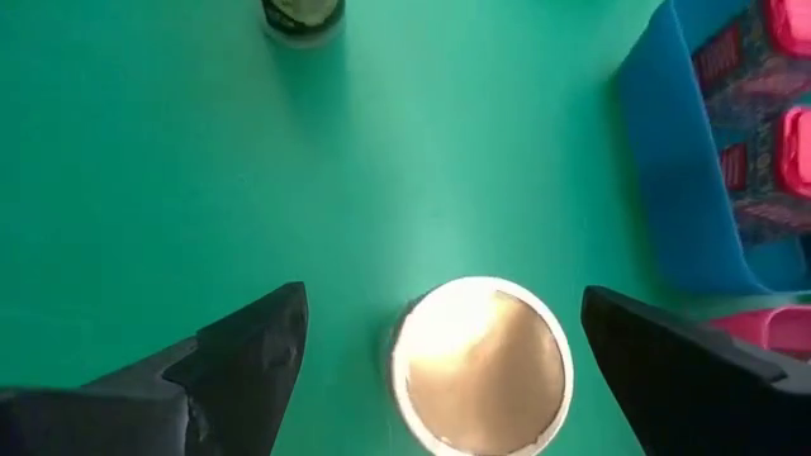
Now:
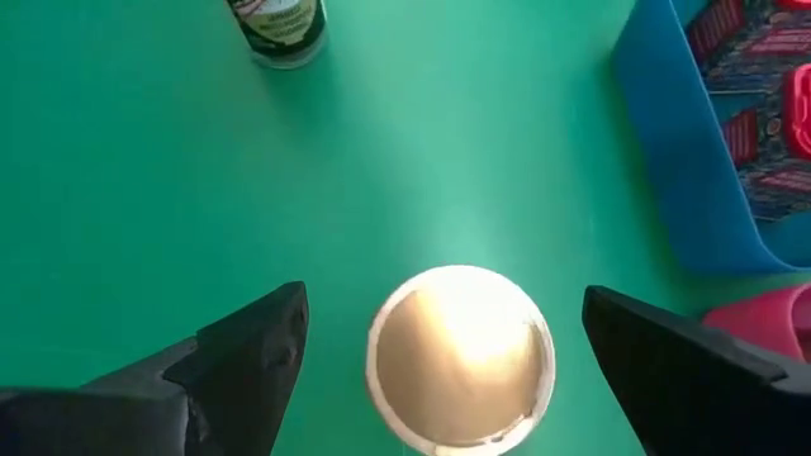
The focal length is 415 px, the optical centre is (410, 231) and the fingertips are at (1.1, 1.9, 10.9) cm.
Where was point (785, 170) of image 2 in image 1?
[767, 202]
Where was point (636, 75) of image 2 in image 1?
[640, 97]
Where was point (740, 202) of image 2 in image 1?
[730, 226]
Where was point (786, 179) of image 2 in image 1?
[764, 210]
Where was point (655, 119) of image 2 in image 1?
[654, 141]
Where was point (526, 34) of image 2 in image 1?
[537, 44]
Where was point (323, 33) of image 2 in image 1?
[342, 19]
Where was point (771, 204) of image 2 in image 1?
[749, 232]
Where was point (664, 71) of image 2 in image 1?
[668, 97]
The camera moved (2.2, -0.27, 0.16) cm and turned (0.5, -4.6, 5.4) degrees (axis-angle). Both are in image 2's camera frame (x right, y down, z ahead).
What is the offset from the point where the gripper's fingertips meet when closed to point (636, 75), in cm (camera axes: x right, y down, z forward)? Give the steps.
In image 1: (640, 97)
Lens distortion: small
Corrected for the turn = (640, 97) rotated by (-0.5, 4.6, -5.4) degrees = (670, 71)
Shift in x = 670 - 636 = 34 px
Pixels from centre = 670 - 410 = 260 px
Depth = (focal length · move right - pixels from centre · move ahead) / shift = (415 · 2.2 - 260 · 0.16) / 34 = (913 - 41.6) / 34 = 871.4 / 34 = 25.6 cm
Right of the camera ≈ 14.2 cm
Down from the camera ≈ -9.7 cm
Offset = (right, down, depth) - fingertips = (14.2, -9.7, 25.6) - (1.1, 1.9, 10.9) = (13.1, -11.6, 14.7) cm
Between the fingers? no
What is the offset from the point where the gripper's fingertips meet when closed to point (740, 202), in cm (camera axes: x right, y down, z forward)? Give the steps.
In image 1: (730, 226)
Lens distortion: small
Corrected for the turn = (730, 226) rotated by (-0.5, 4.6, -5.4) degrees = (785, 196)
Shift in x = 785 - 740 = 45 px
Pixels from centre = 785 - 410 = 375 px
Depth = (focal length · move right - pixels from centre · move ahead) / shift = (415 · 2.2 - 375 · 0.16) / 45 = (913 - 60) / 45 = 853 / 45 = 19.0 cm
Right of the camera ≈ 15.4 cm
Down from the camera ≈ -1.4 cm
Offset = (right, down, depth) - fingertips = (15.4, -1.4, 19.0) - (1.1, 1.9, 10.9) = (14.3, -3.3, 8.1) cm
Between the fingers? no
